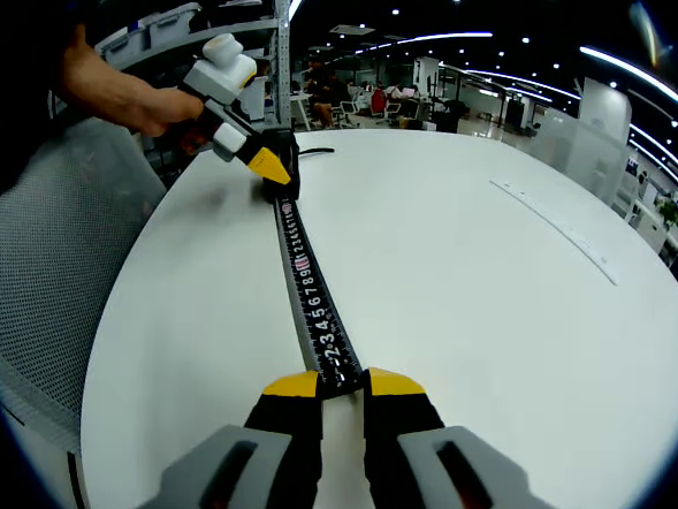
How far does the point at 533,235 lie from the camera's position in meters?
0.245

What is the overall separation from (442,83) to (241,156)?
20.007ft

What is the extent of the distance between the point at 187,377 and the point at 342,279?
137mm

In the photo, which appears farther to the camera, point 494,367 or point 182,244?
point 182,244

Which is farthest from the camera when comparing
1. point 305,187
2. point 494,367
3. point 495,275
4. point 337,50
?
point 337,50

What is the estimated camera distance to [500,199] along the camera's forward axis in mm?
319

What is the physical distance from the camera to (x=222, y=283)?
0.185 meters

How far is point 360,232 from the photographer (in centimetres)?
24.1

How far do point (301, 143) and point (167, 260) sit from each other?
433 millimetres

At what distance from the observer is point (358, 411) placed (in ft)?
0.361

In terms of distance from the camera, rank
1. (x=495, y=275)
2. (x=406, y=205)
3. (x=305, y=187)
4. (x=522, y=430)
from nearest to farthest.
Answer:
1. (x=522, y=430)
2. (x=495, y=275)
3. (x=406, y=205)
4. (x=305, y=187)

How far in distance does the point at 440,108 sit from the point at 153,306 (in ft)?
17.948

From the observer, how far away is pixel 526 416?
0.303ft

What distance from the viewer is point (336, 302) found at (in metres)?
0.173

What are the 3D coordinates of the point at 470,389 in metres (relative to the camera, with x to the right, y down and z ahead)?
(0.079, 0.083, 0.116)

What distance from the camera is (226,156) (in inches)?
9.51

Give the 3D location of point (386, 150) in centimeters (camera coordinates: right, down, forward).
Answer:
(10.0, -22.5, 48.5)

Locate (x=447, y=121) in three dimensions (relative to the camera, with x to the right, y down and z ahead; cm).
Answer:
(214.1, -267.3, 400.1)

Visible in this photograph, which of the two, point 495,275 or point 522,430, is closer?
point 522,430

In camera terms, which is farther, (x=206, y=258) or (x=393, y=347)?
(x=206, y=258)

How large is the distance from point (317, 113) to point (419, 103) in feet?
6.662

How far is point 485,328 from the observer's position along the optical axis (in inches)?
5.89

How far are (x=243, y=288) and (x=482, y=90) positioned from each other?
6.647 m
